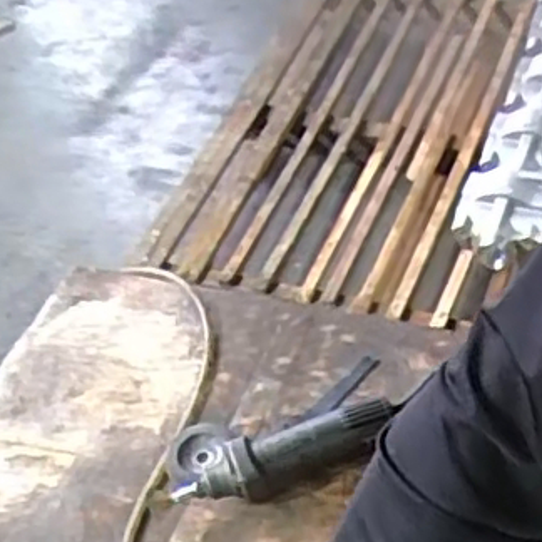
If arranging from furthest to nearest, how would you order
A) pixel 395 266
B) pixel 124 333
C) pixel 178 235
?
1. pixel 178 235
2. pixel 395 266
3. pixel 124 333

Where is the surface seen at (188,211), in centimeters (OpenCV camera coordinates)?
(-18.8, -13.6, 222.8)

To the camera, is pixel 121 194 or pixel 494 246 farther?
pixel 121 194

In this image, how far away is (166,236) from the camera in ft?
7.12

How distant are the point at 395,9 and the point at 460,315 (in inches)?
39.29

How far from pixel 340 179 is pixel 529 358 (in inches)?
73.00

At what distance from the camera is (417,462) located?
35.0 cm

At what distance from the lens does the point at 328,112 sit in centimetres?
229.2

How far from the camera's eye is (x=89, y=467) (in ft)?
3.99

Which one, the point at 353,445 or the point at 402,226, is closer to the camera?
the point at 353,445

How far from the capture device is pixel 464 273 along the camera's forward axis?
175.9 centimetres

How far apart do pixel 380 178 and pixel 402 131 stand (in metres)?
0.15

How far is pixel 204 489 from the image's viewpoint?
110.4 centimetres

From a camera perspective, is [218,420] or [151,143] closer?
[218,420]

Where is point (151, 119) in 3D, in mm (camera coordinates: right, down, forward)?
(-345, -443, 2863)

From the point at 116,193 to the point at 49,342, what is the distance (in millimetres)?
1172

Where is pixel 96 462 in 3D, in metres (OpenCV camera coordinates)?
(-0.223, 0.247, 1.224)

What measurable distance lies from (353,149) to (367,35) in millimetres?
368

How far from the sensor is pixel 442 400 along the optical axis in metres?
0.35

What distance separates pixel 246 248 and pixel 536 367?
1.74 m

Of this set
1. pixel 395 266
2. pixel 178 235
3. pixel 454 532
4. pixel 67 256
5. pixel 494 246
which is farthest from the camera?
pixel 67 256

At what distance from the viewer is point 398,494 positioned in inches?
13.85

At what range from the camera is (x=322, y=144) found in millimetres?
2225
